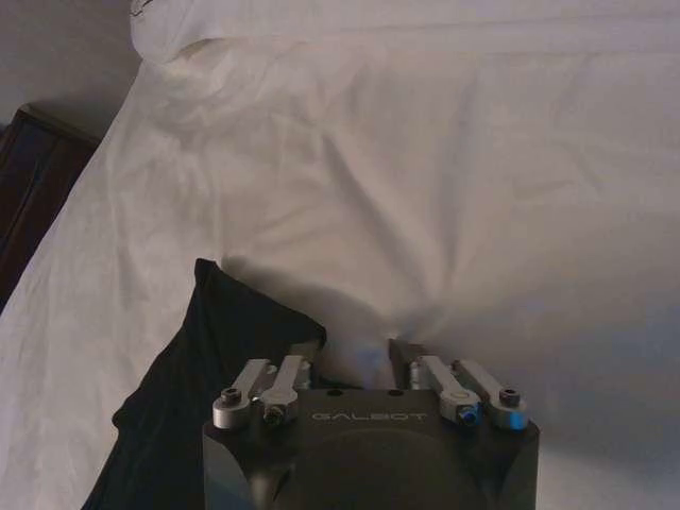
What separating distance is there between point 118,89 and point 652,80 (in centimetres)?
342.2

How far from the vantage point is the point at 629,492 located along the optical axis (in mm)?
132

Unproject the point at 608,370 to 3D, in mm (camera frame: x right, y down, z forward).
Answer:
(95, 39, 143)

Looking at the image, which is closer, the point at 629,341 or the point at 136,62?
the point at 629,341

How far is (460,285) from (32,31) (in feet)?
11.219

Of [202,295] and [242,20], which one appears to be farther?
[242,20]

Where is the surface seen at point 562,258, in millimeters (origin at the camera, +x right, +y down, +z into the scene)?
(91, 0, 164)

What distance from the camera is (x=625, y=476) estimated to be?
0.437 ft

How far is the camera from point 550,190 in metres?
0.175

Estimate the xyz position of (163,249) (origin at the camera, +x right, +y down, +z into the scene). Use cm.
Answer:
(-19.8, -1.1, 48.7)

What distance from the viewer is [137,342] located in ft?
1.535

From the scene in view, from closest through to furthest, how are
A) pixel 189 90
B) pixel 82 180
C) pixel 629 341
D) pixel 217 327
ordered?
pixel 629 341
pixel 217 327
pixel 189 90
pixel 82 180

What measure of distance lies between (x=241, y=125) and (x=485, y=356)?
39.3cm

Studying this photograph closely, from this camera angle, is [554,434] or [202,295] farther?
[202,295]

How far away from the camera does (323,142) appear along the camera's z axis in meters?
0.328

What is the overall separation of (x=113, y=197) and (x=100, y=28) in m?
2.787

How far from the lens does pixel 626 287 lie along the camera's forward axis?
14.5cm

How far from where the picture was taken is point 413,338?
20.8 centimetres

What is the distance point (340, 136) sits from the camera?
310mm

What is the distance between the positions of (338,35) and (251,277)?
0.205 metres

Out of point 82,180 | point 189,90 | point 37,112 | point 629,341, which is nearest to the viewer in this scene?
point 629,341

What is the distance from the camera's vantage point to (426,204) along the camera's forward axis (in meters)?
0.224

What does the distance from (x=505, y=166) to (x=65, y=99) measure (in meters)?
3.396
